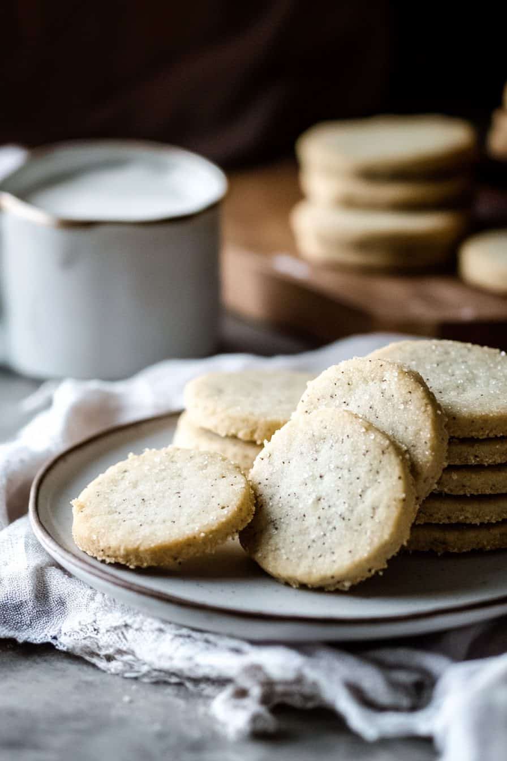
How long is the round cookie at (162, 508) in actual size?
5.8 cm
